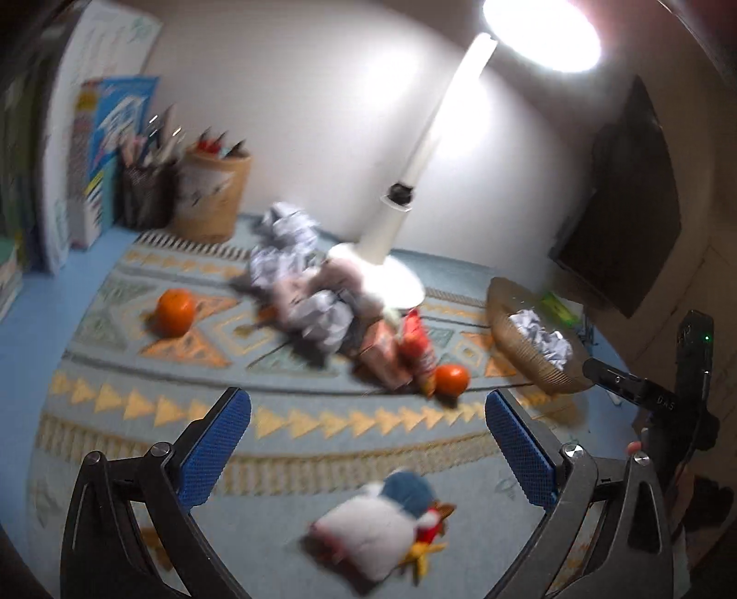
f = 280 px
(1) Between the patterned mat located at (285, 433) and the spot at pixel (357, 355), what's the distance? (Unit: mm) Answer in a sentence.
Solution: They're about 120mm apart.
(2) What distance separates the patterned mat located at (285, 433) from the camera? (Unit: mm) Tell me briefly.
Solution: 194mm, roughly.
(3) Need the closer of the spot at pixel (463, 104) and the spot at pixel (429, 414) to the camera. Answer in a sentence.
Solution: That would be the spot at pixel (429, 414).
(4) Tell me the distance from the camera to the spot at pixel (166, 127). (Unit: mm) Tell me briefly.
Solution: Roughly 261mm.
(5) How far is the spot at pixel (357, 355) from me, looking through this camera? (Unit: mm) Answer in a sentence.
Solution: I'd estimate 292mm.
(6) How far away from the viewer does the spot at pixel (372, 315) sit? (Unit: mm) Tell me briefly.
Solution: 285mm.
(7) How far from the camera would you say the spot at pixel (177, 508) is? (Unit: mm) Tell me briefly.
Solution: Approximately 41mm.
